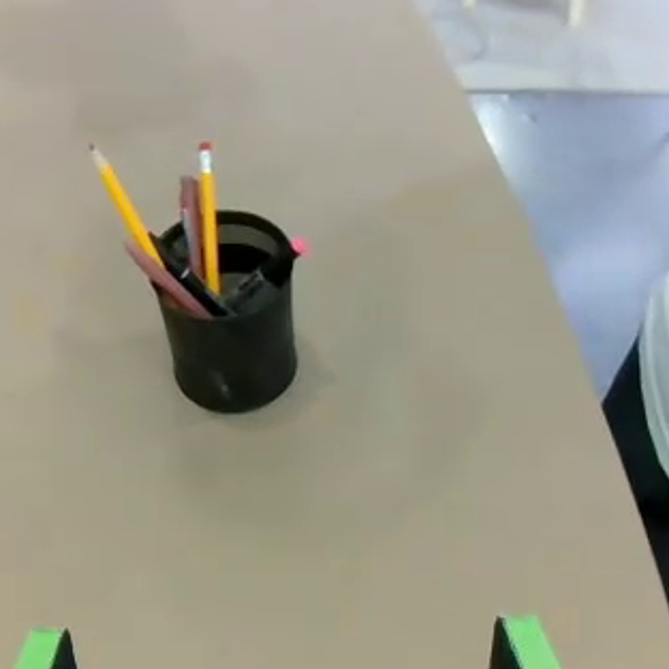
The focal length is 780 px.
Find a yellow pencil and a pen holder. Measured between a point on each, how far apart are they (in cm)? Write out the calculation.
Yellow pencil: pixel (131, 219), depth: about 40.1 cm
Pen holder: pixel (231, 360), depth: about 45.0 cm
Difference across the image: about 8.9 cm
Depth difference = 45.0 - 40.1 = 4.9 cm
Total distance = sqrt(difference across the image^2 + depth difference^2) = sqrt(8.9^2 + 4.9^2) = 10.2 cm
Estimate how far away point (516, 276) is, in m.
0.54
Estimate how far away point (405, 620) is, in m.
0.42
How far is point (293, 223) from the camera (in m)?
0.58
